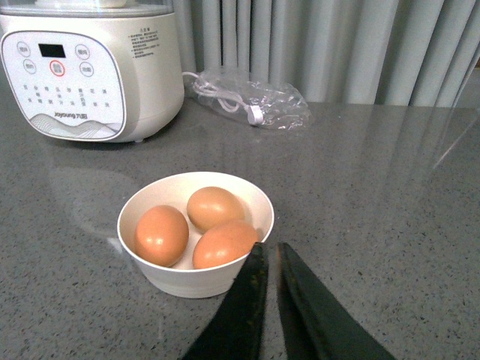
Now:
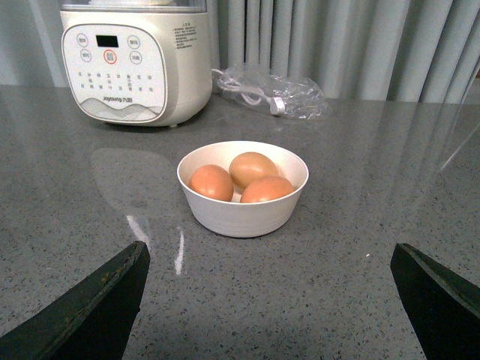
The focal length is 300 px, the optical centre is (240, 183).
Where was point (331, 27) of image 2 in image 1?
[314, 26]
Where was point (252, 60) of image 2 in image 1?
[229, 62]
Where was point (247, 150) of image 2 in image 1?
[207, 184]
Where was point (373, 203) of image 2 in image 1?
[353, 243]
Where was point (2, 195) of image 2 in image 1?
out of view
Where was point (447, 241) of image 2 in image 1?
[434, 296]
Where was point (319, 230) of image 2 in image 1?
hidden
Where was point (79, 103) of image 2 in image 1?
[29, 119]
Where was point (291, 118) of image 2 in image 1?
[270, 128]
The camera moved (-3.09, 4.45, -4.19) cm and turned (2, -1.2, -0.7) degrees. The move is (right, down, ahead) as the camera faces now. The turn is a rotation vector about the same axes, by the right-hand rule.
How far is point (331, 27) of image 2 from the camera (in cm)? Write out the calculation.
In image 1: (314, 26)
Lens distortion: small
Without the rotation = (314, 26) rotated by (-2, 1.2, 0.7) degrees = (321, 39)
Disparity in y = 39 - 27 = 12 px
Pixels from centre = 39 - 183 = -144 px
Depth = (focal length · move down - pixels from centre · move ahead) / disparity = (300 · 4.45 - (-144) · (-4.19)) / 12 = (1335 - 603.36) / 12 = 731.64 / 12 = 61.0 cm
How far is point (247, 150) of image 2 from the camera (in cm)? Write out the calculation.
In image 1: (207, 184)
Lens distortion: small
Without the rotation = (207, 184) rotated by (-2, 1.2, 0.7) degrees = (213, 194)
Disparity in y = 194 - 150 = 44 px
Pixels from centre = 194 - 183 = 11 px
Depth = (focal length · move down - pixels from centre · move ahead) / disparity = (300 · 4.45 - 11 · (-4.19)) / 44 = (1335 - (-46.09)) / 44 = 1381.09 / 44 = 31.4 cm
